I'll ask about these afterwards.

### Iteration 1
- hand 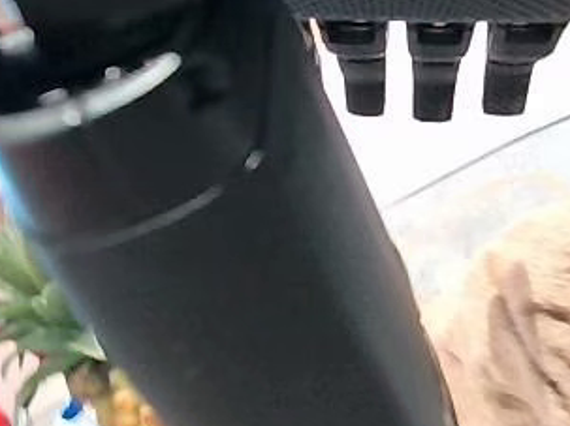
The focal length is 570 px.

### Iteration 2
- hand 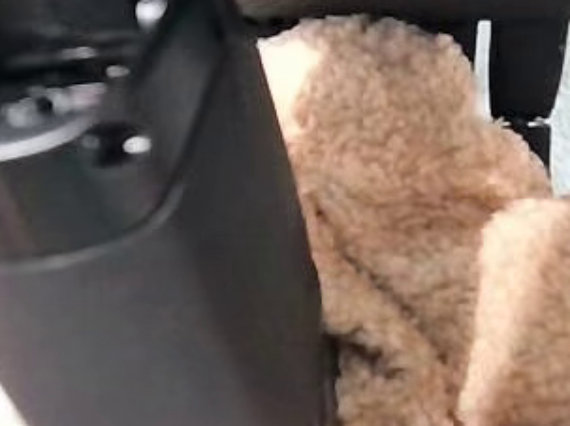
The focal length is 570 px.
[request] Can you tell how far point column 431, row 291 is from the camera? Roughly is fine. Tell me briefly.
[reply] Depth: 8cm.
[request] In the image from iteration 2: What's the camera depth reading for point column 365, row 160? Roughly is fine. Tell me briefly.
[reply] Point column 365, row 160 sits about 9cm away.
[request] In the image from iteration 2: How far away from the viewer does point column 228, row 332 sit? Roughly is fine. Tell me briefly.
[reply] Its depth is about 7cm.
